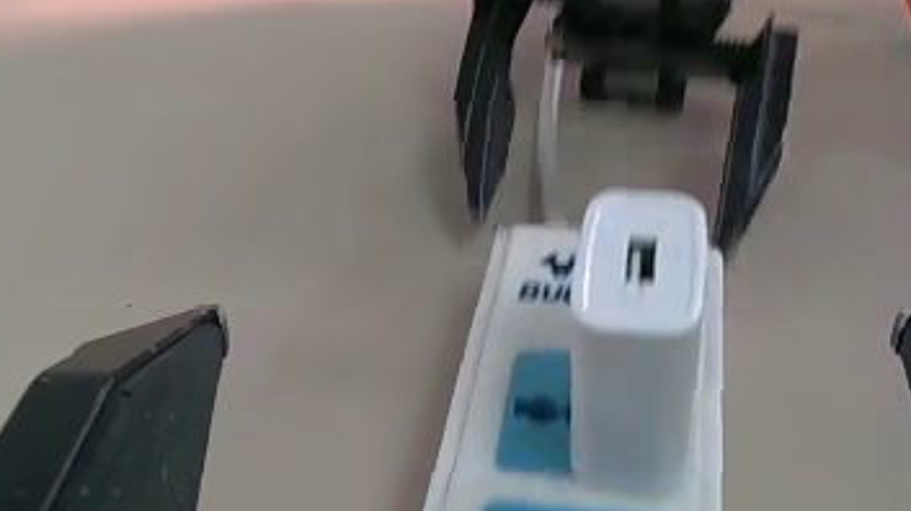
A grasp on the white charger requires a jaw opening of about 0.02 m.
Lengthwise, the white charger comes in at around 0.06 m.
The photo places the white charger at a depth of 0.19 m.
